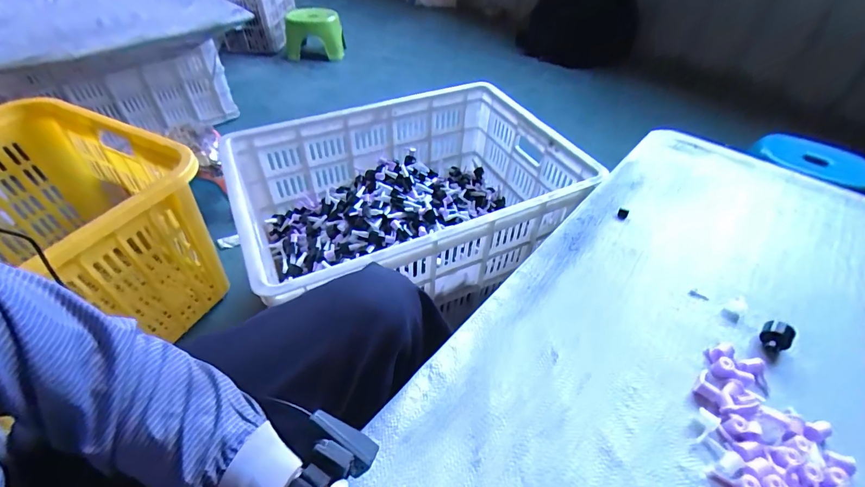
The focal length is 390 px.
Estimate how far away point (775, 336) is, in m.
0.462
